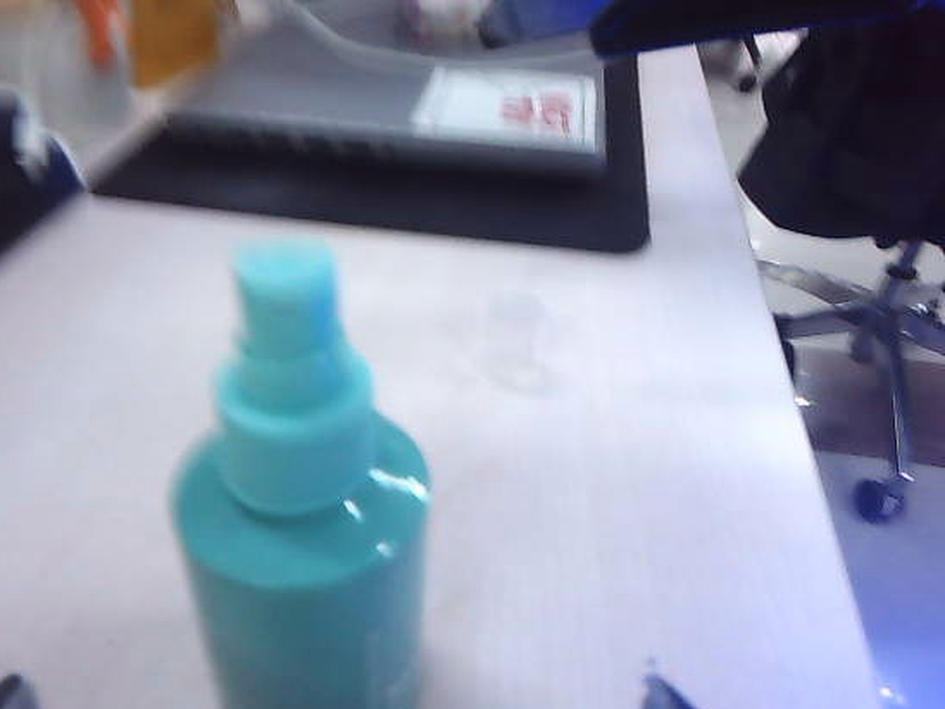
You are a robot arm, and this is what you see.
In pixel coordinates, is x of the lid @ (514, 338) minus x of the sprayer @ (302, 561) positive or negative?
positive

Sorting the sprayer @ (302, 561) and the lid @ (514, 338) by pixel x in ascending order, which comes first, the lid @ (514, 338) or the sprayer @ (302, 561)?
the sprayer

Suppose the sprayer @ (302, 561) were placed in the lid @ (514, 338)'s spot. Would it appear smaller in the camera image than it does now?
yes

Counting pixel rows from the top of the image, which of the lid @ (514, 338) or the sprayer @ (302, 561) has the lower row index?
the lid

